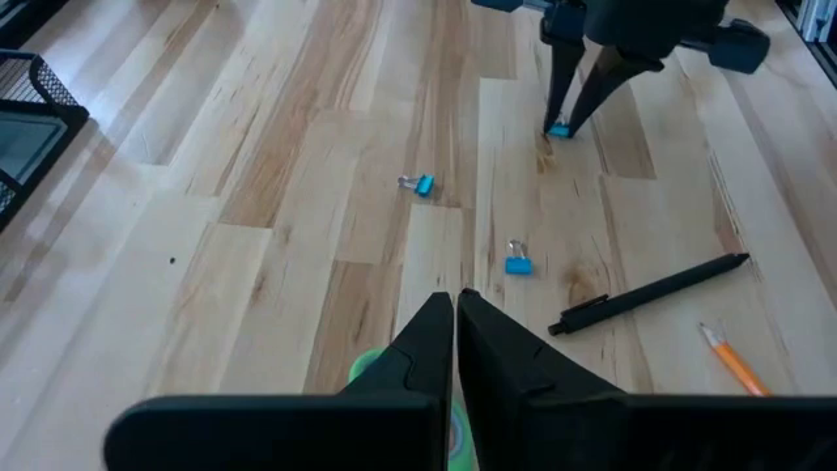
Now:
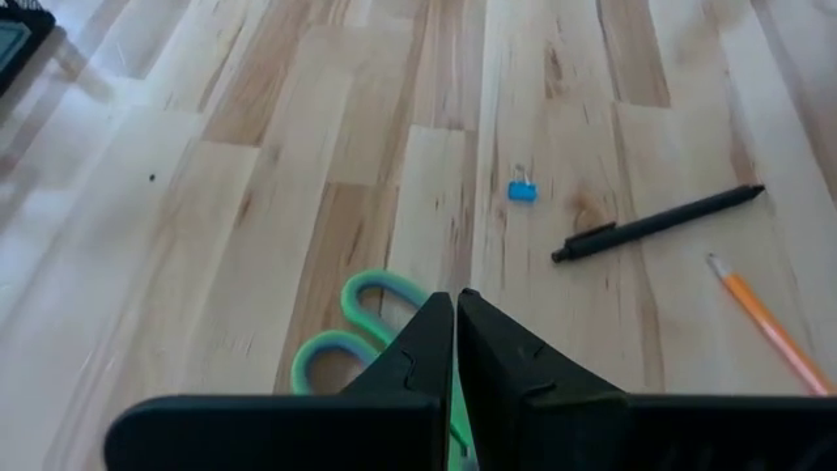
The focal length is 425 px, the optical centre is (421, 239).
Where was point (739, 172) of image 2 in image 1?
[724, 240]
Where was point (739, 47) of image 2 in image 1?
[716, 120]
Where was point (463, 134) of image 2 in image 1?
[461, 211]
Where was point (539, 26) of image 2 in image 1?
[529, 105]
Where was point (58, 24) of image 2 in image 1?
[91, 117]
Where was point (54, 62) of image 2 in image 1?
[86, 152]
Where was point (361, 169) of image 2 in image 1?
[367, 247]
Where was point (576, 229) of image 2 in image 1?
[570, 302]
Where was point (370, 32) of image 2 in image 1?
[374, 115]
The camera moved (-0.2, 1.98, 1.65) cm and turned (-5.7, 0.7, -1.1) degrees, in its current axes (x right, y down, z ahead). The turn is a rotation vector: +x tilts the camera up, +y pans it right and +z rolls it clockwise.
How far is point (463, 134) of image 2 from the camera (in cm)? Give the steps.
Match in image 1: (461, 211)
Lens distortion: small
Corrected for the turn = (461, 211) rotated by (5.7, -0.7, 1.1) degrees = (457, 169)
Shift in y = 169 - 134 = 35 px
Pixels from centre = 169 - 239 = -70 px
Depth = (focal length * move down - pixels from centre * move ahead) / shift = (425 * 1.98 - (-70) * 1.65) / 35 = (841.5 - (-115.5)) / 35 = 957 / 35 = 27.3 cm
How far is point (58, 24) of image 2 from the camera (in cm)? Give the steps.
Match in image 1: (91, 117)
Lens distortion: small
Corrected for the turn = (91, 117) rotated by (5.7, -0.7, 1.1) degrees = (74, 61)
Shift in y = 61 - 24 = 37 px
Pixels from centre = 61 - 239 = -178 px
Depth = (focal length * move down - pixels from centre * move ahead) / shift = (425 * 1.98 - (-178) * 1.65) / 37 = (841.5 - (-293.7)) / 37 = 1135.2 / 37 = 30.7 cm
